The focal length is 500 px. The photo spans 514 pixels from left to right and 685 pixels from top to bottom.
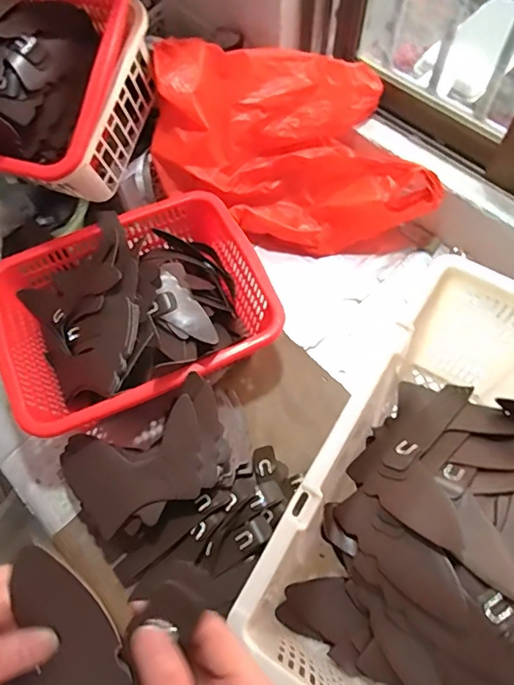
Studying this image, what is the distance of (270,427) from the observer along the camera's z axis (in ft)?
2.460

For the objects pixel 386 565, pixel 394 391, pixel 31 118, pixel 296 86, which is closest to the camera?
pixel 386 565

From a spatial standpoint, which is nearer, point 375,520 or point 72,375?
point 375,520

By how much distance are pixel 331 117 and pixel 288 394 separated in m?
0.480

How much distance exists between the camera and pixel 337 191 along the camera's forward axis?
2.917ft

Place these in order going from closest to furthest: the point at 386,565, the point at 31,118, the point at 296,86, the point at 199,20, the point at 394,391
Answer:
the point at 386,565
the point at 394,391
the point at 31,118
the point at 296,86
the point at 199,20

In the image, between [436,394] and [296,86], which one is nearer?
[436,394]

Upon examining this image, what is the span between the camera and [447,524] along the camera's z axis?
0.445 meters

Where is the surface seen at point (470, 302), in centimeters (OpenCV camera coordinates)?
(21.3, -4.0, 49.7)

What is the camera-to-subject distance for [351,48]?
2.832ft

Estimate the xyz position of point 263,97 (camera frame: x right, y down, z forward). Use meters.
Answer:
(0.011, -0.402, 0.811)

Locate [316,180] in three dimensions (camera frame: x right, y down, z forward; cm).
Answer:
(10.5, -28.8, 87.6)

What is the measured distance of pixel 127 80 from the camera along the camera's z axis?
71.8 cm

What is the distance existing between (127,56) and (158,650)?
706 millimetres

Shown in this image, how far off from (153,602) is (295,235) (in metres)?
0.696

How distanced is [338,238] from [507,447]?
456 millimetres

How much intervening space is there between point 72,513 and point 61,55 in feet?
2.170

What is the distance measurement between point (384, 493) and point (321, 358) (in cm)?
33.6

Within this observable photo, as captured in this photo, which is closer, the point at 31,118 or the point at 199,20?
the point at 31,118

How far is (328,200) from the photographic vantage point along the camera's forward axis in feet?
2.952

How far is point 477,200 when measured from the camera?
32.09 inches

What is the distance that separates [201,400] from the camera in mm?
661

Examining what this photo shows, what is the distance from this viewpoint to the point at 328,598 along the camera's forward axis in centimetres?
49.0
